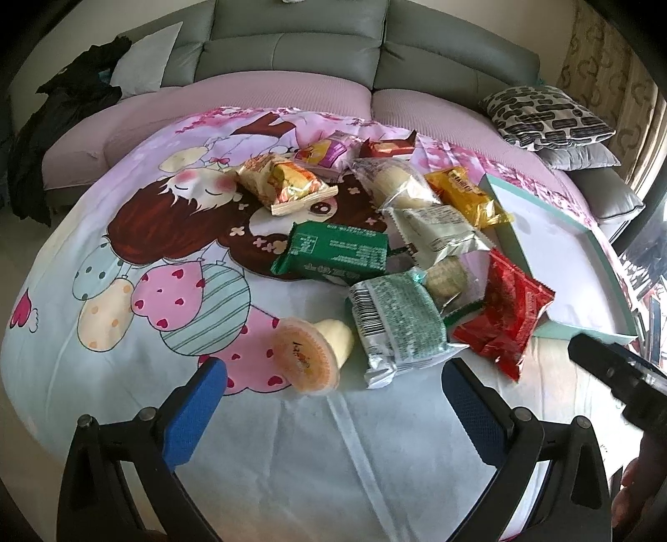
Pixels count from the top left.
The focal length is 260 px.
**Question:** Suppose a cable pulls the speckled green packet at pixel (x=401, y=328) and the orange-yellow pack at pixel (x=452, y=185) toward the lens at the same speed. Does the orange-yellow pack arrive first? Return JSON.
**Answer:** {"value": "no"}

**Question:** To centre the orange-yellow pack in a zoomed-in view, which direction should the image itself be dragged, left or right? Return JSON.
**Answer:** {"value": "left"}

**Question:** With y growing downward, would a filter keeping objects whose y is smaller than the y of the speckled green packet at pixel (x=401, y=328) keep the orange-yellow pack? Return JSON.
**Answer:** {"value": "yes"}

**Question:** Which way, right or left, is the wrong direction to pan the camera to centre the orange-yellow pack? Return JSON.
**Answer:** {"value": "left"}

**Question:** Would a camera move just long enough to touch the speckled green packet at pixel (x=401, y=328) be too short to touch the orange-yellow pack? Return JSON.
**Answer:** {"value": "yes"}

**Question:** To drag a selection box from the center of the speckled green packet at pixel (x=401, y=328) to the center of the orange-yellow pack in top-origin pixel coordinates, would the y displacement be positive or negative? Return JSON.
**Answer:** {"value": "negative"}

